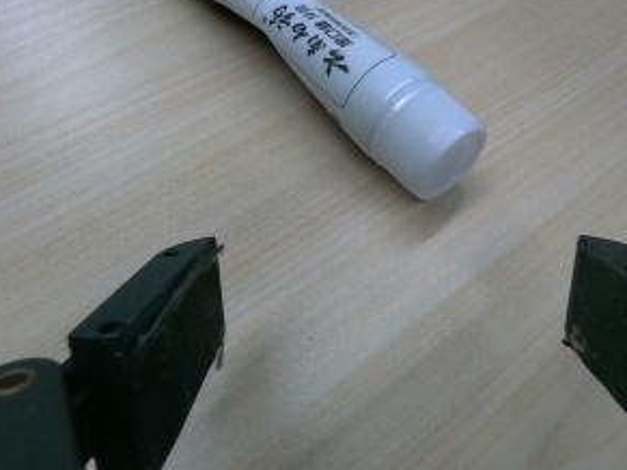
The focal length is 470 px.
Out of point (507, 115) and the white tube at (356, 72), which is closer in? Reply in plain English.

Checking point (507, 115) against the white tube at (356, 72), the one with less depth is the white tube at (356, 72).

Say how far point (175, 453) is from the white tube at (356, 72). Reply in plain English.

From point (175, 453) to the white tube at (356, 72) it is 10.5 cm.

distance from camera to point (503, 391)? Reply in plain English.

In this image, the depth of point (503, 391) is roughly 11.1 cm.

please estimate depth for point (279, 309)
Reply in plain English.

The camera's distance to point (279, 309) comes out to 12.4 cm.

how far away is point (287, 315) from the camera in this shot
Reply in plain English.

In camera coordinates, point (287, 315) has a depth of 12.3 cm.

